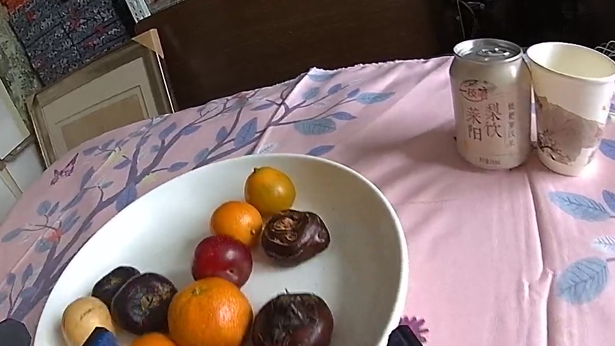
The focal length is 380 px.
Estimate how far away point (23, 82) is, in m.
1.307
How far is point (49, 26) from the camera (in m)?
1.187
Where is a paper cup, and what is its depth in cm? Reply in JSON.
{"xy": [566, 75], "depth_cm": 16.6}
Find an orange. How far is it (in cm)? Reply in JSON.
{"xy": [211, 314], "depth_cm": 19.3}
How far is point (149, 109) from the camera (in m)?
1.148
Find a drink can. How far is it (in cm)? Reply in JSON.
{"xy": [491, 78], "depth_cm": 20.8}
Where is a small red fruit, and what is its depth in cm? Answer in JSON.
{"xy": [225, 257], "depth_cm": 23.1}
